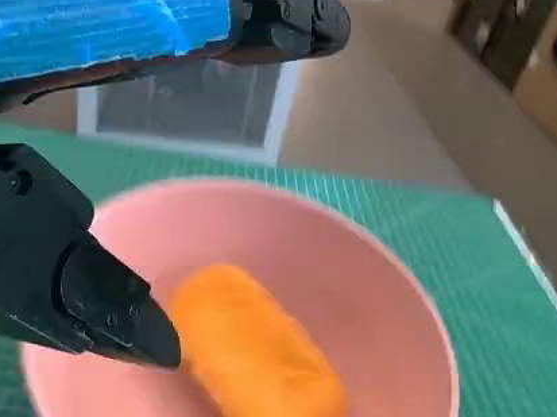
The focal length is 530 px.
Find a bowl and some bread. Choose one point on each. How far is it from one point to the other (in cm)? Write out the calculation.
Bowl: pixel (394, 284), depth ≈ 28.5 cm
Bread: pixel (260, 359), depth ≈ 27.3 cm
Difference across the image ≈ 8.1 cm
Depth difference = 28.5 - 27.3 = 1.2 cm
Straight-line distance = √(difference across the image² + depth difference²) = √(8.1² + 1.2²) = 8.2 cm
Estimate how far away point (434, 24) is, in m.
3.07
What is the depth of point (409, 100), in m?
2.23
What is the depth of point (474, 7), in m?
2.69
